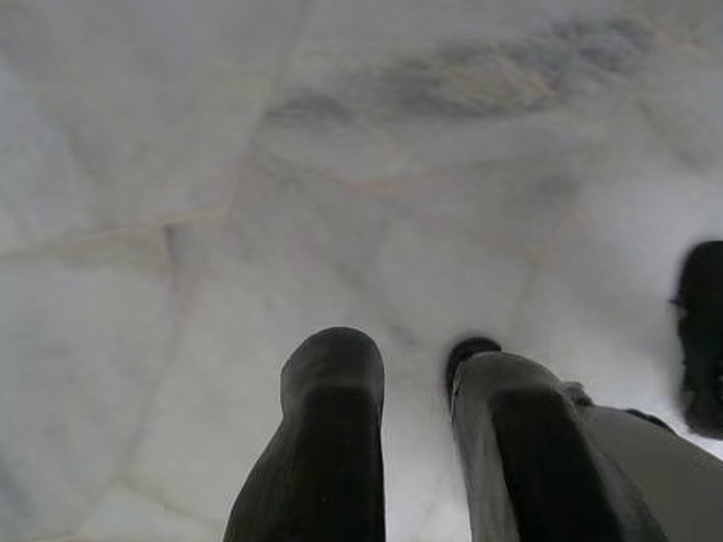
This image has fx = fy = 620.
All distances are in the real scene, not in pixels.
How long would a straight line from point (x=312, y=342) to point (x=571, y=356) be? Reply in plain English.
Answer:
From point (x=312, y=342) to point (x=571, y=356) it is 566 mm.
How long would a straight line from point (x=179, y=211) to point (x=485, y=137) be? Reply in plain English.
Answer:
From point (x=179, y=211) to point (x=485, y=137) it is 324 mm.
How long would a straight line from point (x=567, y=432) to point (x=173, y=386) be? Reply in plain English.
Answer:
From point (x=567, y=432) to point (x=173, y=386) it is 625 mm.
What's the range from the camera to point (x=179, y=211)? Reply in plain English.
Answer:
Measured from the camera, point (x=179, y=211) is 639 mm away.
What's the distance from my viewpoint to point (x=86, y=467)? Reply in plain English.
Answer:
From where the picture was taken, point (x=86, y=467) is about 649 mm away.
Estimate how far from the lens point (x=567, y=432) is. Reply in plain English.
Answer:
Measured from the camera, point (x=567, y=432) is 69 mm away.
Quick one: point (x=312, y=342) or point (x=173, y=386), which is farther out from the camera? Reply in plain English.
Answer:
Comparing point (x=173, y=386) with point (x=312, y=342), the object at greater depth is point (x=173, y=386).
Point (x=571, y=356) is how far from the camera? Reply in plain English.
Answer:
Point (x=571, y=356) lies at roughly 616 mm from the camera.
